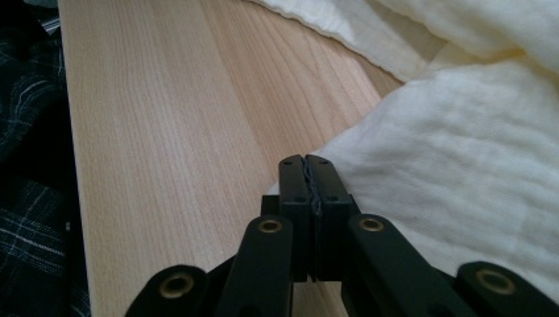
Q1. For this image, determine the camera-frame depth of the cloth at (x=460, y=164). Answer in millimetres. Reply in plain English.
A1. From where the picture was taken, the cloth at (x=460, y=164) is about 111 millimetres away.

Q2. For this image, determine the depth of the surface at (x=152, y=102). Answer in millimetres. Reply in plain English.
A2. From where the picture was taken, the surface at (x=152, y=102) is about 140 millimetres away.

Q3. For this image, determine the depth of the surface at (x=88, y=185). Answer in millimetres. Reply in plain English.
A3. From where the picture was taken, the surface at (x=88, y=185) is about 127 millimetres away.

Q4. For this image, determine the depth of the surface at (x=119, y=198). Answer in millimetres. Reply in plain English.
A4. From where the picture was taken, the surface at (x=119, y=198) is about 123 millimetres away.

